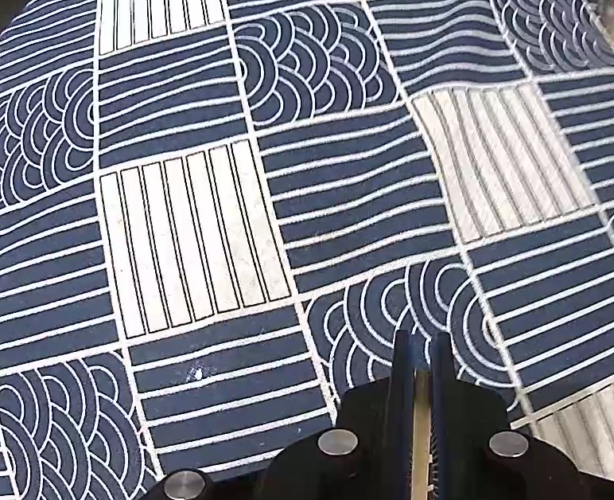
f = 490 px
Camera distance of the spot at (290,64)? ~22.7 cm
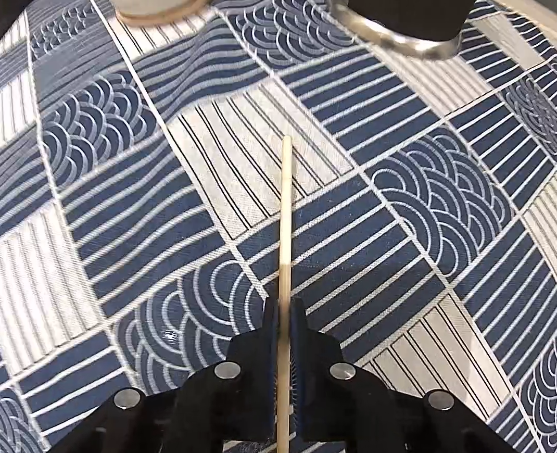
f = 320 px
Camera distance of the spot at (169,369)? ~12.2 cm
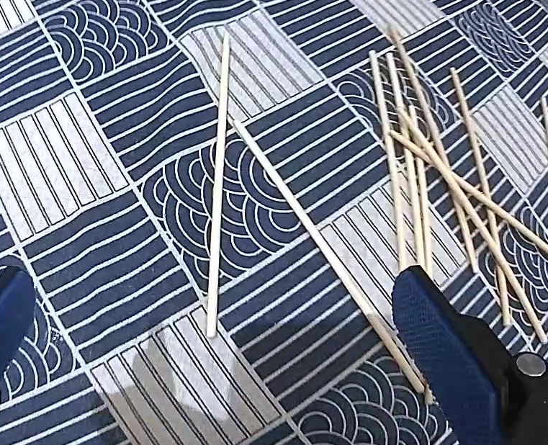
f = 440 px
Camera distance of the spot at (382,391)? ~23.0 cm
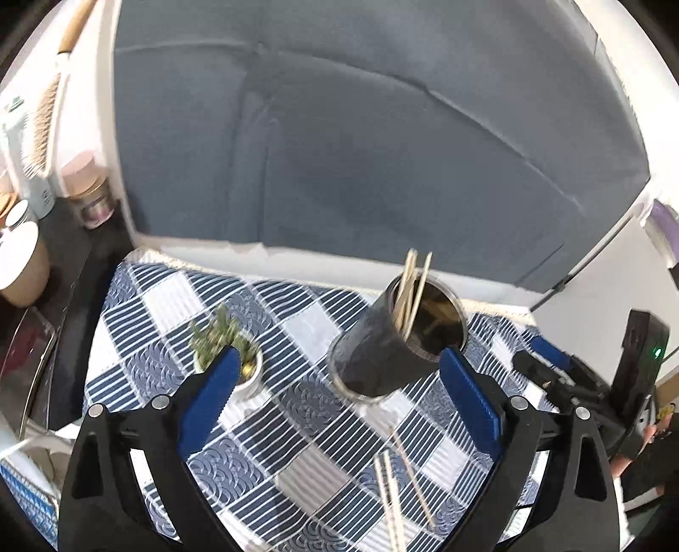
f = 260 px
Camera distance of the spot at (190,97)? ~20.6 cm
